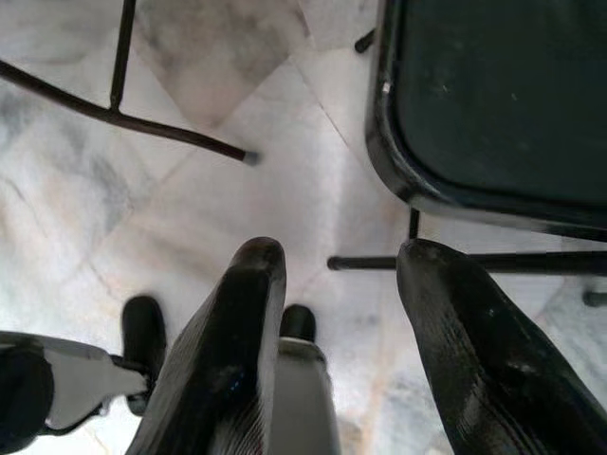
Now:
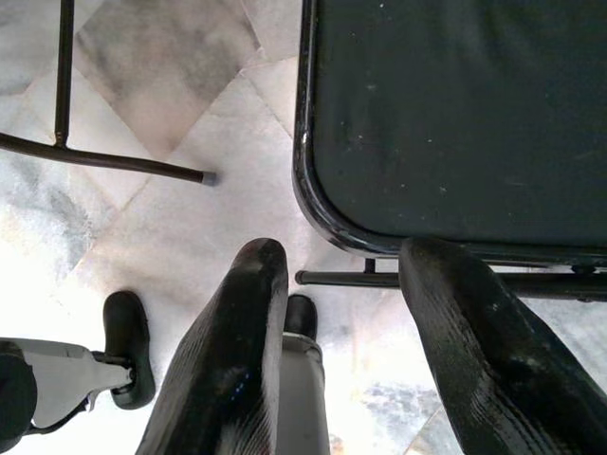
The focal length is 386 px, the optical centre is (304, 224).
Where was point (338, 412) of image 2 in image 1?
[359, 402]
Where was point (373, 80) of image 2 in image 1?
[459, 36]
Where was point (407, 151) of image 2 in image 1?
[490, 105]
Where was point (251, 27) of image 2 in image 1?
[303, 16]
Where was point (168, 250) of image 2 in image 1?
[203, 225]
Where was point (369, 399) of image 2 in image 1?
[392, 392]
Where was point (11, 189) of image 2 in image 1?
[58, 153]
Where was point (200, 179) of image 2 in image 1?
[241, 157]
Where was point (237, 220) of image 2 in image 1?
[274, 201]
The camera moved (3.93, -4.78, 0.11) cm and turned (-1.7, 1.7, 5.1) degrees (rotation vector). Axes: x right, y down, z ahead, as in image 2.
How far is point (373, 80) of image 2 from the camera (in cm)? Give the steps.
In image 1: (459, 36)
Lens distortion: small
Without the rotation = (459, 36) rotated by (1.7, -1.7, -5.1) degrees = (430, 11)
Disparity in y = 11 - 80 = -69 px
Pixels from centre = 11 - 224 = -213 px
Depth = (focal length * move down - pixels from centre * move ahead) / disparity = (386 * (-4.78) - (-213) * 0.11) / (-69) = (-1845.08 - (-23.43)) / (-69) = -1821.65 / (-69) = 26.4 cm
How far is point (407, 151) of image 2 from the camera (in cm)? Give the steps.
In image 1: (490, 105)
Lens distortion: small
Without the rotation = (490, 105) rotated by (1.7, -1.7, -5.1) degrees = (466, 78)
Disparity in y = 78 - 151 = -73 px
Pixels from centre = 78 - 224 = -146 px
Depth = (focal length * move down - pixels from centre * move ahead) / disparity = (386 * (-4.78) - (-146) * 0.11) / (-73) = (-1845.08 - (-16.06)) / (-73) = -1829.02 / (-73) = 25.1 cm
